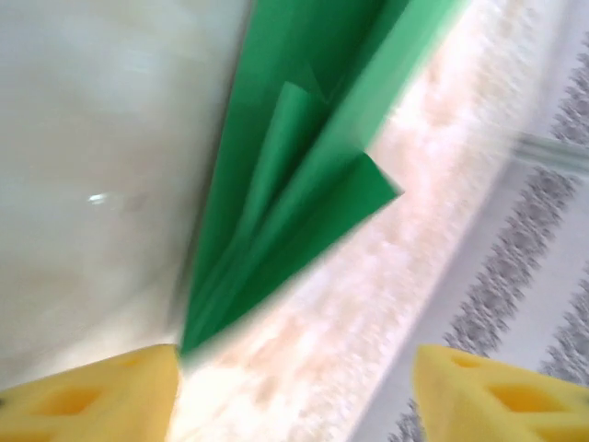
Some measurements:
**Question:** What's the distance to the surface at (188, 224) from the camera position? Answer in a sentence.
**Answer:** From the viewpoint of this photo, the surface at (188, 224) is 114 mm away.

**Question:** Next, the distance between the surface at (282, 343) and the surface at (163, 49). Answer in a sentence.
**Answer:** The surface at (163, 49) lies at a distance from the surface at (282, 343) of about 167 mm.

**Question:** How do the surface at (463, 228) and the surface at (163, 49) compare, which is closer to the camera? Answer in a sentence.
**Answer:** In this photo, of the surface at (463, 228) and the surface at (163, 49), the one closer to the camera is the surface at (163, 49).

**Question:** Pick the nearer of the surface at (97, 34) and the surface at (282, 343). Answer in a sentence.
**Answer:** Between the surface at (97, 34) and the surface at (282, 343), the lens is nearest to the surface at (97, 34).

